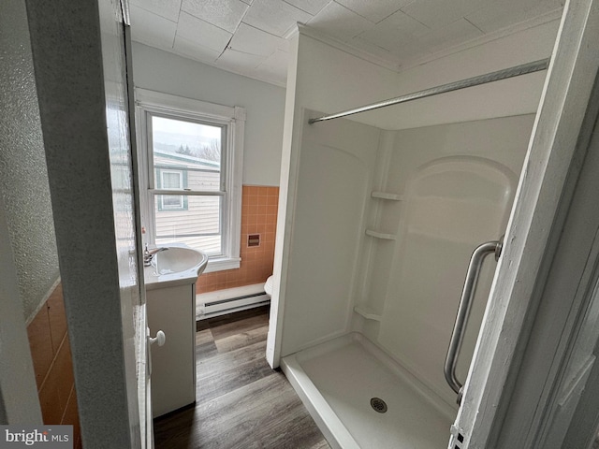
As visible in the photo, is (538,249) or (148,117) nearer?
(538,249)

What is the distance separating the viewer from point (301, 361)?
66.8 inches

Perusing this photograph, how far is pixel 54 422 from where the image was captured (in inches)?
15.1

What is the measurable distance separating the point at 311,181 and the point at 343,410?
1.42m

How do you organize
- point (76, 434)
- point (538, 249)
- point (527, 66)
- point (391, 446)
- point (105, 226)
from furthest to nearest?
point (391, 446) → point (527, 66) → point (76, 434) → point (538, 249) → point (105, 226)

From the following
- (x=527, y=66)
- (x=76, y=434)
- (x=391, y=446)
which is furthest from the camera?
(x=391, y=446)

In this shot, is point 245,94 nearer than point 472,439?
No

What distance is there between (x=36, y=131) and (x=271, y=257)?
7.27 feet

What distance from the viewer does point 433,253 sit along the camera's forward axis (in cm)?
147

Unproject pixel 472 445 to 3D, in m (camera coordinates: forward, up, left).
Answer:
(0.45, -0.44, -0.34)

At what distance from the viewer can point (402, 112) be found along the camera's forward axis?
5.30ft

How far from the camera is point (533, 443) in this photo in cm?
45

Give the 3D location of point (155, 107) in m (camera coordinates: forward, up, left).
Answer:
(1.68, 0.87, 1.06)

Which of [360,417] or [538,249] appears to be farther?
[360,417]

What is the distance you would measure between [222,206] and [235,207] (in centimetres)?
13

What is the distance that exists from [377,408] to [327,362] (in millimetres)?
431

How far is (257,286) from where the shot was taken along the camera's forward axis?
7.87 feet

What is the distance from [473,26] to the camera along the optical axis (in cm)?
116

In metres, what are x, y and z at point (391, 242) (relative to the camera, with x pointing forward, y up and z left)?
(1.70, -0.14, -0.69)

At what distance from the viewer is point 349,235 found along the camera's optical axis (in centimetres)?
174

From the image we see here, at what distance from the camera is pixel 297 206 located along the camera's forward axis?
1446mm

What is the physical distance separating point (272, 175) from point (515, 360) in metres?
2.10

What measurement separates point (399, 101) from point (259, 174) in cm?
150
